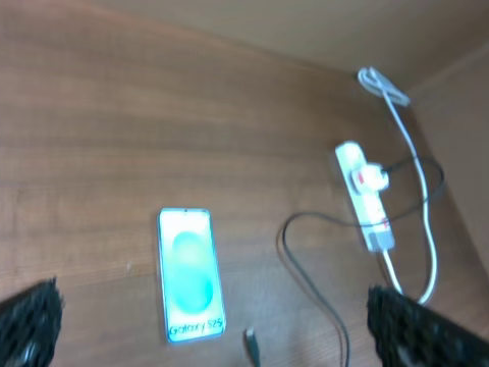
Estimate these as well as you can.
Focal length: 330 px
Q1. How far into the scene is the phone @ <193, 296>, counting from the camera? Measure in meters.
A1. 0.37 meters.

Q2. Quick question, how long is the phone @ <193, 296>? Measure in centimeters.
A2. 15 centimeters.

